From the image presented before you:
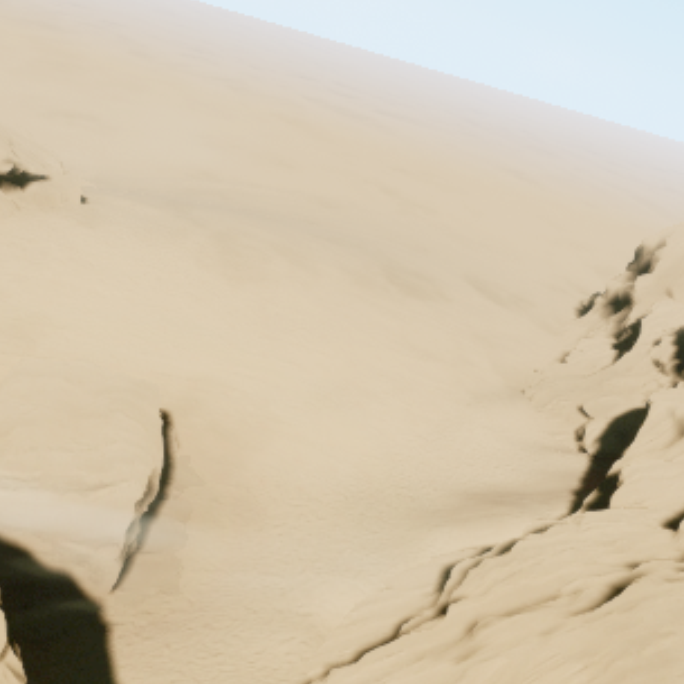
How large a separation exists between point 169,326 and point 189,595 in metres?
18.3

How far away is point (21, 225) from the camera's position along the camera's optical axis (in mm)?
49738

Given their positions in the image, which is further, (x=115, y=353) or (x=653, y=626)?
(x=115, y=353)

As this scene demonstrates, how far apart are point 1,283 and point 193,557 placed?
2033cm

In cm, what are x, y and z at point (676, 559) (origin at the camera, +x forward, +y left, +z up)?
(2600, -1325, -860)

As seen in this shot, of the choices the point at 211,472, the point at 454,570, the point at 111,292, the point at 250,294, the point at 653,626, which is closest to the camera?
the point at 653,626

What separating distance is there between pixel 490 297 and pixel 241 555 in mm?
50998

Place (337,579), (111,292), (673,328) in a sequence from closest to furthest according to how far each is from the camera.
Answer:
(337,579), (111,292), (673,328)

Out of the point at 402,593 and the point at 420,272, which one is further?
the point at 420,272

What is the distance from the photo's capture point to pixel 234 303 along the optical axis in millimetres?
49304

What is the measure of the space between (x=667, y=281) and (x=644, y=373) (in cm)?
1653

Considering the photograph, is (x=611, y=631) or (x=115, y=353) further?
(x=115, y=353)

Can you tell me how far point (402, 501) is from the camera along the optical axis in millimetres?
39227

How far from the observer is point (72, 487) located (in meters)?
30.2

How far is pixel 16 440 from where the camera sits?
30727 millimetres

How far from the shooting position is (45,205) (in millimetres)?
53913

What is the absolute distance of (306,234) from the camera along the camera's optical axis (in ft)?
233

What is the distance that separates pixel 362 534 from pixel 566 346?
43.0 meters

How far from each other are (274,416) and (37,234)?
19408 millimetres

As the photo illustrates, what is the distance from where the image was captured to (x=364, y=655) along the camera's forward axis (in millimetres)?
26189

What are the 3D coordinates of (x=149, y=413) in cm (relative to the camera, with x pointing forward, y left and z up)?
(3418, 853, -351)

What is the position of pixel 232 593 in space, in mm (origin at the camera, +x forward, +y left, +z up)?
(31578, 4749, -11242)

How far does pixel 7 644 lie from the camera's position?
17496 mm
